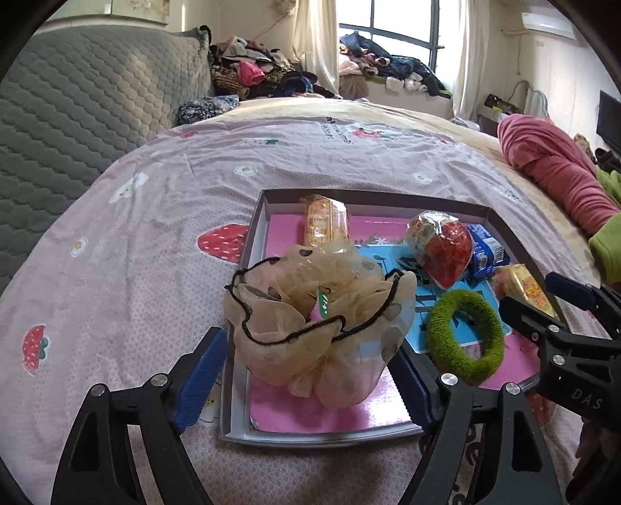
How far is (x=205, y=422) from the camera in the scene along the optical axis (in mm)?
117

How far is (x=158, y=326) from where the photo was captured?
15.9 centimetres

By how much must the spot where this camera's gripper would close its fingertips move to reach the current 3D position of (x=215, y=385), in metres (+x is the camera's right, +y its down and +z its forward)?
(-0.060, 0.044, 0.006)

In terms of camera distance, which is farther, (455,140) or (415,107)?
(415,107)

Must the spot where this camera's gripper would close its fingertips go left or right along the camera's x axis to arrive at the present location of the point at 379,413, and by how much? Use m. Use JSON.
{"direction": "right", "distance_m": 0.045}

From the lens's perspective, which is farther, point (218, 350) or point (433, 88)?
point (433, 88)

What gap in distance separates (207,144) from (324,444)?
1.728ft

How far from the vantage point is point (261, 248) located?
0.213m

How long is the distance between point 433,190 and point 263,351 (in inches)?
13.09

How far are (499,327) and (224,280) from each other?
236 mm

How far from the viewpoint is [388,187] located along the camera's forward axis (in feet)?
0.964

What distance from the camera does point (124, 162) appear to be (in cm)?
38.1

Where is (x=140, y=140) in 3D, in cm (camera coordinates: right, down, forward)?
(-55.6, -42.0, 57.5)

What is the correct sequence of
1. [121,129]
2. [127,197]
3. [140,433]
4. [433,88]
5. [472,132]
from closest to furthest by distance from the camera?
[140,433]
[127,197]
[121,129]
[472,132]
[433,88]

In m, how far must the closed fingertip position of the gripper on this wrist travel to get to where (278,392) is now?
0.046

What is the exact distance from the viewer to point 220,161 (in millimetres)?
360

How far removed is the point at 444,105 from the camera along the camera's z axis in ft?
6.421

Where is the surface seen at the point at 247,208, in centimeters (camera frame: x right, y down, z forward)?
(-6.9, -6.8, 26.9)

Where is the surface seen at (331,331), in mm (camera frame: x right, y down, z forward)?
(10, 26, 93)

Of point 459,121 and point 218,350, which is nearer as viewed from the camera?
point 218,350

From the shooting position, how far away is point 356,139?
46.0 centimetres

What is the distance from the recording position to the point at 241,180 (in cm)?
30.9

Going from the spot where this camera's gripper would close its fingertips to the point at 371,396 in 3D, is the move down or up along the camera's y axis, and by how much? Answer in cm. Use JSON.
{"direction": "down", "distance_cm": 4.8}

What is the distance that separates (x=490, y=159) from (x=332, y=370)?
2.918 ft

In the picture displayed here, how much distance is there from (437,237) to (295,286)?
130mm

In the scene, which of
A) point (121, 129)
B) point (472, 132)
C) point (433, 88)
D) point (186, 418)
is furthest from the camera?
point (433, 88)

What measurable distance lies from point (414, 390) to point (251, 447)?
0.332ft
